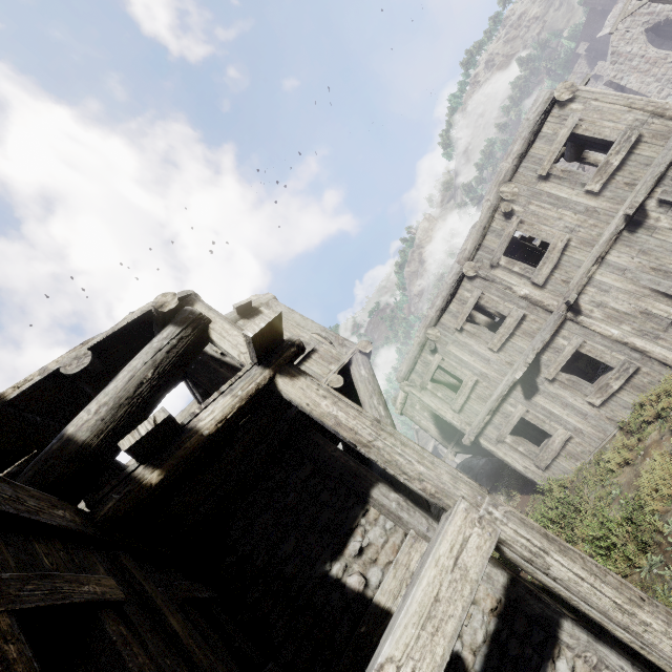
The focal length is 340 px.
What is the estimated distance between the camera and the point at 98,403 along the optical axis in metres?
3.63

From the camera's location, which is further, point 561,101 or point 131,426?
point 561,101

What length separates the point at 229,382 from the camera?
3.94 m

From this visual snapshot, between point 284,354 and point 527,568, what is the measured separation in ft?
10.5

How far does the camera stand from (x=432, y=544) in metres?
3.14

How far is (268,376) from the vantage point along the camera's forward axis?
4.04 metres

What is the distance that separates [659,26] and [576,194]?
101 ft

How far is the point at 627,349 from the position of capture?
26.8ft

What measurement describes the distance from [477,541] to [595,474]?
724 cm

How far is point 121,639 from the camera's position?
200 centimetres

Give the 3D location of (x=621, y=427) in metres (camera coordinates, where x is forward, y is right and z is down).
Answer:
(8.46, 7.18, 2.31)

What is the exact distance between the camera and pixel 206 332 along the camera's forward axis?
4.52 meters

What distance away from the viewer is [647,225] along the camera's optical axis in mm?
7504

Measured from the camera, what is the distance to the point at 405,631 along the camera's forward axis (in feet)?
8.48

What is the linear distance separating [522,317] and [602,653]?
7.04m

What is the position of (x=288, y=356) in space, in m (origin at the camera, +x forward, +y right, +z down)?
(4.22, -0.60, 0.26)

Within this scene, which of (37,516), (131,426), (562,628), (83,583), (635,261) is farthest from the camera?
(635,261)

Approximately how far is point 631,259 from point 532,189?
110 inches

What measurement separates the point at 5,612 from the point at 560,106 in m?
11.4

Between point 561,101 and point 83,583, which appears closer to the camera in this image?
point 83,583

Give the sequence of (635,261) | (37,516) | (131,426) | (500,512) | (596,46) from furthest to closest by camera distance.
(596,46), (635,261), (131,426), (500,512), (37,516)

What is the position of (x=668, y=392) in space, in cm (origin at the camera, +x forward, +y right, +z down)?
(725, 717, 121)

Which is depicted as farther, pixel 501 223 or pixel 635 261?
pixel 501 223
